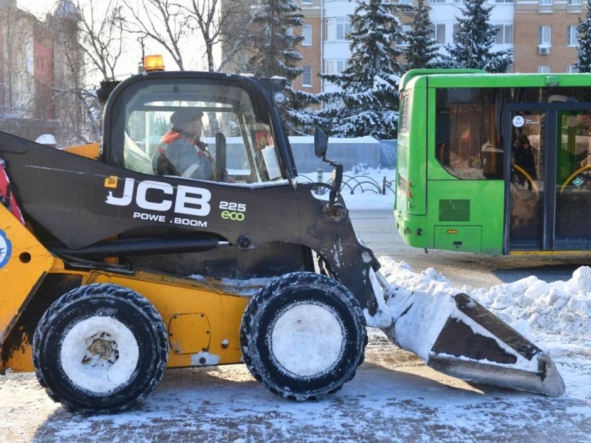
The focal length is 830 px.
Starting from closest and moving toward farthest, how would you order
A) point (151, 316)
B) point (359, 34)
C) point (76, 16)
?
point (151, 316) < point (76, 16) < point (359, 34)

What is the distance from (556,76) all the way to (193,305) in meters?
7.59

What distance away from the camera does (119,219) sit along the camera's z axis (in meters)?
5.67

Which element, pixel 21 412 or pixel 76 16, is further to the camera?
pixel 76 16

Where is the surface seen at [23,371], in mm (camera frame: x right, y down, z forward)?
(-1800, 995, 5540)

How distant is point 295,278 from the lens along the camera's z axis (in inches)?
222

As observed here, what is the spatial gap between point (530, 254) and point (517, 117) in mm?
1924

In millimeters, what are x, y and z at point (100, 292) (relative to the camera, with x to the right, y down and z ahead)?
(-1270, 462, 5434)

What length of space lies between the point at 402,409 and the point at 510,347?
0.86 metres

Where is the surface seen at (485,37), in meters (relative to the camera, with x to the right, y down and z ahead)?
(10.08, -9.79, 44.10)

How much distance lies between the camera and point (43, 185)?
559 cm

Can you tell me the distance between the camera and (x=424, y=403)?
574 cm

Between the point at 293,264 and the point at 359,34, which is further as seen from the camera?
the point at 359,34

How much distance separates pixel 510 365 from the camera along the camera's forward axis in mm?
5670

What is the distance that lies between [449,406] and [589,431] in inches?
36.3

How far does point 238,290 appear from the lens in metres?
5.88

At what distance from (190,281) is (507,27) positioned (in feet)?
182

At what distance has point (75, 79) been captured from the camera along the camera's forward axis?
29794 mm

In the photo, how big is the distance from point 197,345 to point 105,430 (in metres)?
0.85

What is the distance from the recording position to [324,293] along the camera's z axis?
18.4 ft

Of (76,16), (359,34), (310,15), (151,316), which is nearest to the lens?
(151,316)

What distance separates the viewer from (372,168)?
3302cm

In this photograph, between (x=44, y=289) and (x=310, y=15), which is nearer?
(x=44, y=289)
